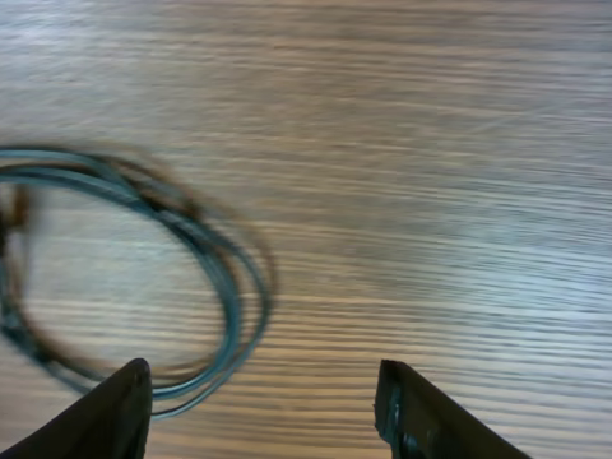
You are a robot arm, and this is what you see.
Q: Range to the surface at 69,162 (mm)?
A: 144 mm.
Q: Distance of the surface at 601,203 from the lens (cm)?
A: 14.9 cm.
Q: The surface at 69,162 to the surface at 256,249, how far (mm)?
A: 77 mm.
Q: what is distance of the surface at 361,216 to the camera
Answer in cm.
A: 15.3 cm.
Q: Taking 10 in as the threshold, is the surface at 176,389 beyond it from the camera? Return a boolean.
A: False
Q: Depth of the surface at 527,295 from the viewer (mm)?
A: 169 mm.
